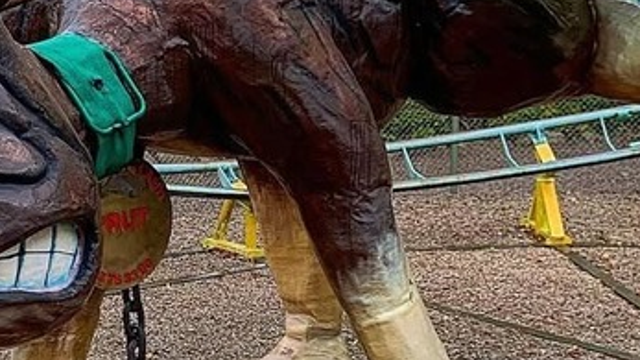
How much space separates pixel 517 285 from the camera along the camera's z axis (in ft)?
23.3

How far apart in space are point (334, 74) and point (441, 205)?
7253 millimetres

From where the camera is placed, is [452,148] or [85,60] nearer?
[85,60]

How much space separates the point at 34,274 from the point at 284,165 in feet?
3.00

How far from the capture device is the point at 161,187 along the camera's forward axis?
11.1ft

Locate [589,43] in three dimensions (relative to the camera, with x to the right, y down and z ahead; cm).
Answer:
(75, -38, 385)

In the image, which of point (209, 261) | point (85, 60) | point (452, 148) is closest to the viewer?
point (85, 60)

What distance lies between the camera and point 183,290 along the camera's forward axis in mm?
7090

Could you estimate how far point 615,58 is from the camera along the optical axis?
12.7 ft

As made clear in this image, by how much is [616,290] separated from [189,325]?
7.22 feet

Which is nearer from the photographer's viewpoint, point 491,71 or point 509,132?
point 491,71

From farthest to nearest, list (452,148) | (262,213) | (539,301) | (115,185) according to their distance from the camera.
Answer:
(452,148), (539,301), (262,213), (115,185)

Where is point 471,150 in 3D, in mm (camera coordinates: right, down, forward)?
(1383, -275, 12553)

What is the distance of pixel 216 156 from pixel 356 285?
0.54 m

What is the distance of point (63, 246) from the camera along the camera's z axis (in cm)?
243

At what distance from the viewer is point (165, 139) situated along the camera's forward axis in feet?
10.4

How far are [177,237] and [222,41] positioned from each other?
6.07 m

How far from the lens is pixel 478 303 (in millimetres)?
6626

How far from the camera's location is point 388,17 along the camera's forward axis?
3395mm

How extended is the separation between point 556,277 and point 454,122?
4370 millimetres

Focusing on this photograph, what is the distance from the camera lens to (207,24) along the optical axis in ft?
9.91

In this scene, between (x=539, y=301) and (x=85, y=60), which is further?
(x=539, y=301)

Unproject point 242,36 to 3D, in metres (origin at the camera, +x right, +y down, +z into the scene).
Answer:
(-0.17, -0.32, 3.03)
